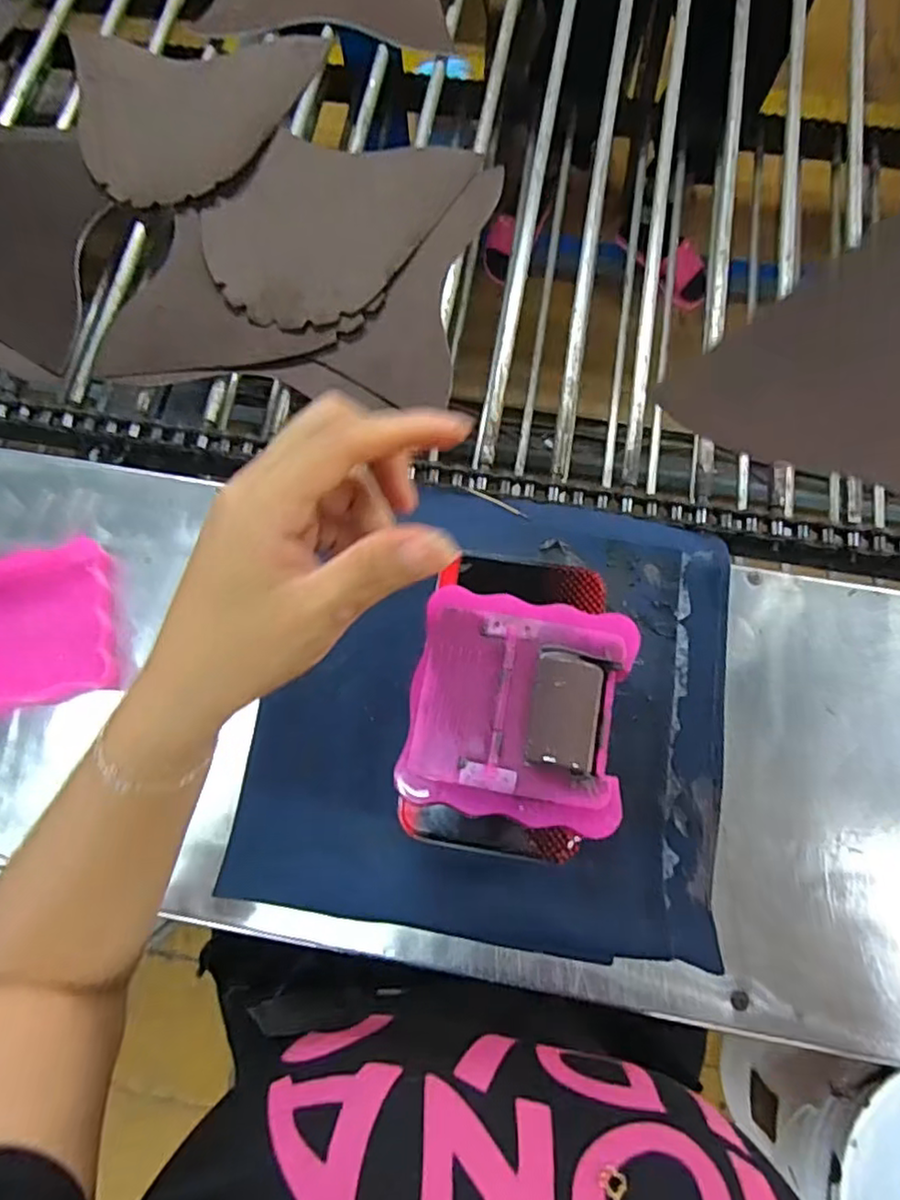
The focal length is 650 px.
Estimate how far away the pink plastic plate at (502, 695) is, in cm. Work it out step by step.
Edge pixels: (516, 597), (518, 826)
Actual size ≈ 11.2 cm
Size in the image = √((518 − 516)² + (826 − 597)²) = 229 px
Distance = focal length × actual size / size in the image = 650 × 11.2 / 229 = 31.8 cm
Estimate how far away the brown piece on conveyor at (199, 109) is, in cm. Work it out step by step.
Edge pixels: (72, 49), (328, 49)
Actual size ≈ 24.3 cm
Size in the image = 328 − 72 = 256 px
Distance = focal length × actual size / size in the image = 650 × 24.3 / 256 = 61.7 cm
